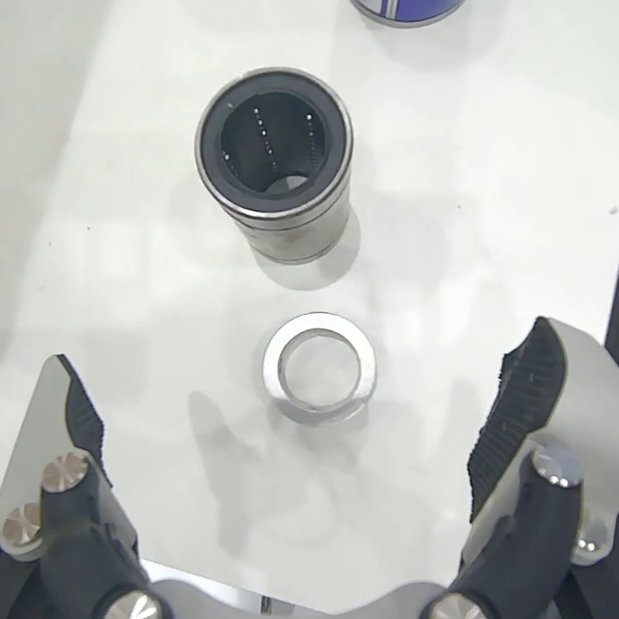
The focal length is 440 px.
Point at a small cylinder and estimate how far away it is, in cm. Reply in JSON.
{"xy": [274, 138], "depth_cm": 16.3}
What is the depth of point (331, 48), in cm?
20.7
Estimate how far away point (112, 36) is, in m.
0.22
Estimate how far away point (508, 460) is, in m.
0.09
